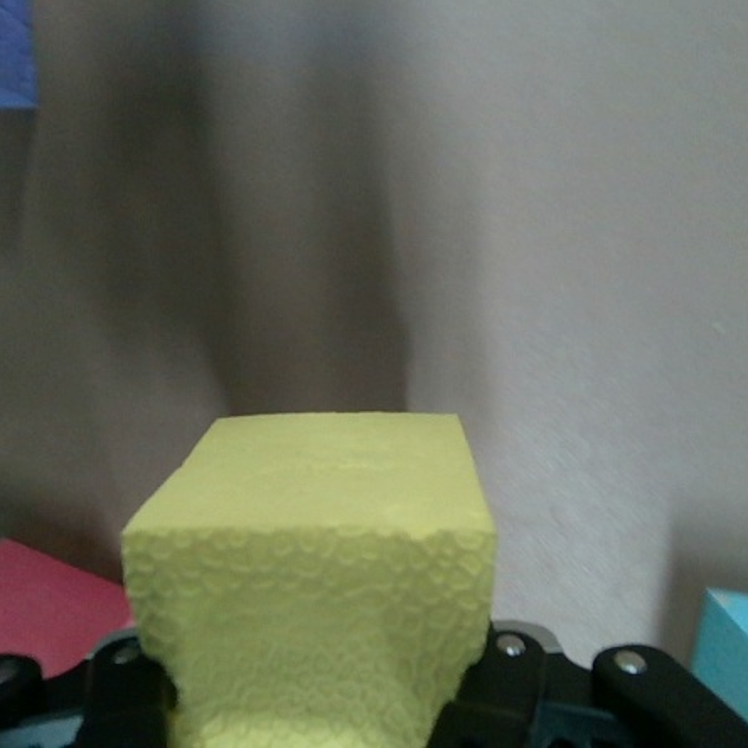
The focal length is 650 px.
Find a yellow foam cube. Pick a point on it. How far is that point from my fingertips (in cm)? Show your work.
Where the fingertips would meet: at (336, 583), depth ≈ 16.4 cm
Yellow foam cube: at (310, 561), depth ≈ 10.4 cm
Forward = object depth - fingertip depth = 10.4 - 16.4 = -6.0 cm
Right of the fingertips ≈ 0.0 cm
Down from the fingertips ≈ -2.5 cm
Total distance = √(forward² + right² + down²) = √((-6.0)² + 0.0² + (-2.5)²) = 6.5 cm
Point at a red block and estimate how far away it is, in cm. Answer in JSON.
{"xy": [10, 600], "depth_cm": 20.8}
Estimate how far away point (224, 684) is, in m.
0.11
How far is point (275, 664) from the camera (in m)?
0.11
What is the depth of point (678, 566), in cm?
21.8
